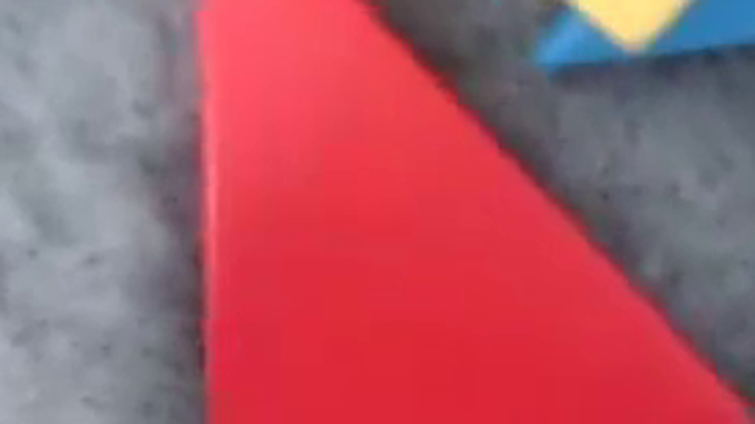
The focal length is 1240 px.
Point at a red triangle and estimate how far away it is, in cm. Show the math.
Location: (450, 403)
Edges: (207, 342), (673, 335)
Size in the image = sqrt((673 - 207)**2 + (342 - 335)**2) = 466 px
Physical size ~ 4.0 cm
Distance = focal length * physical size / size in the image = 1240 * 4.0 / 466 = 10.6 cm
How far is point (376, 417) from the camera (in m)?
0.110
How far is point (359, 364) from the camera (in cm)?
10.9
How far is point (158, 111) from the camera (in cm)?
10.9
